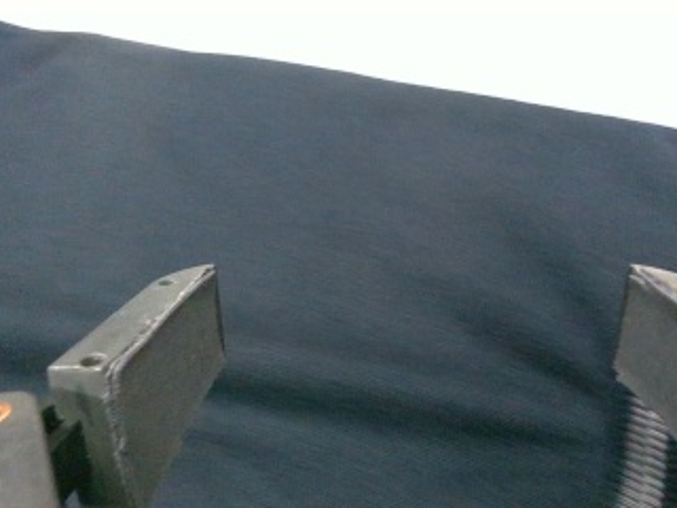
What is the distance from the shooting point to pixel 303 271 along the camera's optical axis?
196 millimetres

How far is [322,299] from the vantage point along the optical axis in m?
0.186

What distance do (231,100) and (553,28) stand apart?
0.686ft

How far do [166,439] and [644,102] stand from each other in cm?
26.7

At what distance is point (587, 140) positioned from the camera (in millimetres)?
218

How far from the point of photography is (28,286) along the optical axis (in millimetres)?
213

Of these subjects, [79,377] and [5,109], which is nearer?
[79,377]

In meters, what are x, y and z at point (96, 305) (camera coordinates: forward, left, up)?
(0.201, 0.101, -0.022)

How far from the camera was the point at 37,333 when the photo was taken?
19.7cm

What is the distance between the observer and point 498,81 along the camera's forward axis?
25.8cm

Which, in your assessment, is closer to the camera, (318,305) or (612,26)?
(318,305)

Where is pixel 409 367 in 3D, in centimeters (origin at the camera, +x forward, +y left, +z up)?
(16.3, -2.6, -4.0)

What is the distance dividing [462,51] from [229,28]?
0.170 meters

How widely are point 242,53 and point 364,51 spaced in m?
0.083

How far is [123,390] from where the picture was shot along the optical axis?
67 millimetres

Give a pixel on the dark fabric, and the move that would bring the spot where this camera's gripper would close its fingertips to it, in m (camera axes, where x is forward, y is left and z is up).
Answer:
(373, 242), offset (0.088, 0.002, 0.013)

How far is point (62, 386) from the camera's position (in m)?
0.066

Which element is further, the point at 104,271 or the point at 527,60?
the point at 527,60
